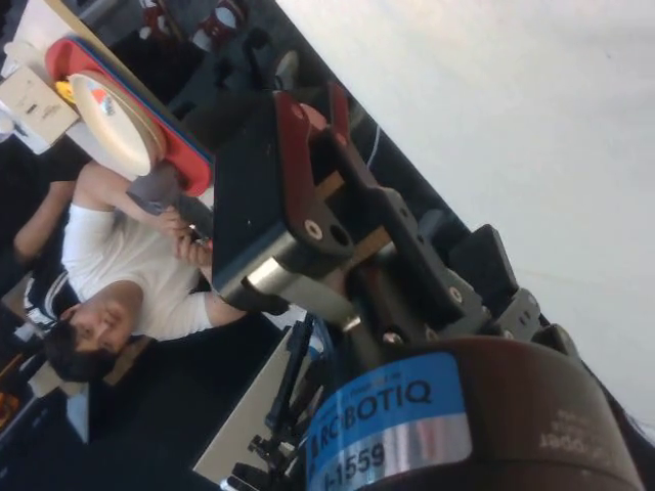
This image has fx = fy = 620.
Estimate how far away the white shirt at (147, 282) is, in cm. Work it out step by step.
Actual span ≈ 46.8 cm
Edge pixels: (65, 235), (208, 318)
Span in pixels = √((208 - 65)² + (318 - 235)²) = 165 px
Depth = focal length · actual span / span in pixels = 620 · 46.8 / 165 = 175.9 cm
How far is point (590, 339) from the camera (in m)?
0.802
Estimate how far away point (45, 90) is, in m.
1.292
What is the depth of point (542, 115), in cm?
54.8
